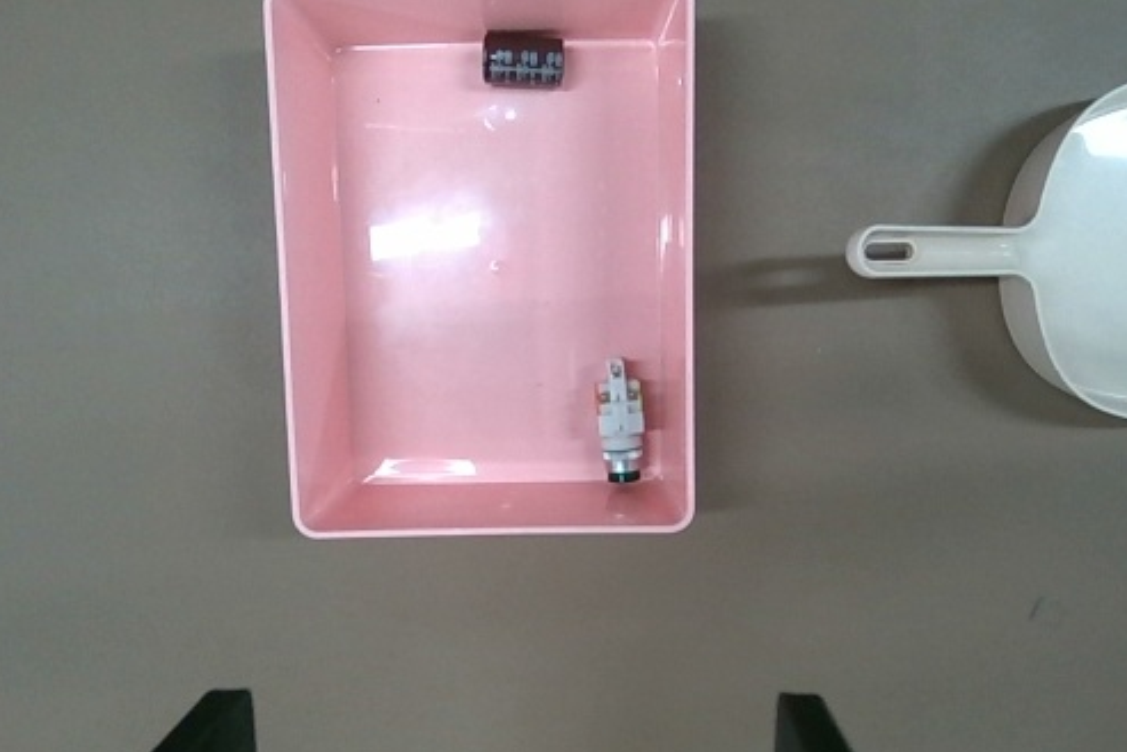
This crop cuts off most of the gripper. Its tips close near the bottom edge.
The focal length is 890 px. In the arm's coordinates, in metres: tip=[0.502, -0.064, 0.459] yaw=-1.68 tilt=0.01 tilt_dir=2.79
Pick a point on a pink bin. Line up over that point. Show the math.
Pink bin: at (478, 515)
Where the gripper would land: (559, 436)
Gap right in the picture: about -0.050 m
Gap up in the picture: about -0.040 m
Picture right, in the arm's axes = (cos(yaw), sin(yaw)) = (cos(-1.68), sin(-1.68)) = (-0.109, -0.994)
Picture up, in the arm's axes = (-sin(yaw), cos(yaw)) = (0.994, -0.109)
Move = gap right * picture right + gap up * picture up = -0.050 * (-0.109, -0.994) + (-0.040) * (0.994, -0.109) = (-0.034, 0.054) m
New position = tip + move = (0.502, -0.064) + (-0.034, 0.054) = (0.468, -0.010) m
Length of the move = sqrt((-0.034)^2 + 0.054^2) = 0.064 m
Already lined up (within 0.02 m)? 0.064 >= 0.02, so no
